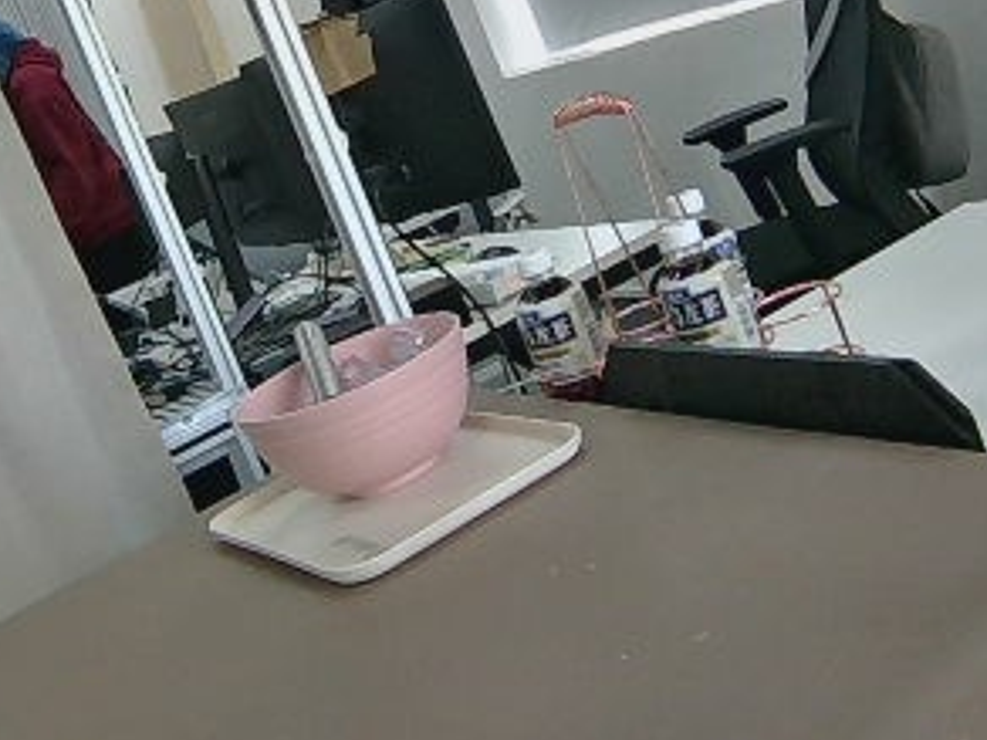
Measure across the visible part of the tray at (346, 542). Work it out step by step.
Real size ≈ 26.1 cm
Edges: (253, 552), (580, 443)
Size in the image = √((580 − 253)² + (552 − 443)²) = 345 px
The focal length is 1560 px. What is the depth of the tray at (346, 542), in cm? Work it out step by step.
Depth = focal length × real size / size in the image = 1560 × 26.1 / 345 = 118.0 cm
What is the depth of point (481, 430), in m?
1.286
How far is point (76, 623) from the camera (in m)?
1.231
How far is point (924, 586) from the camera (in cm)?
75.3
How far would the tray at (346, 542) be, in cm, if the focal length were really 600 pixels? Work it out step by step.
Depth = focal length × real size / size in the image = 600 × 26.1 / 345 = 45.4 cm
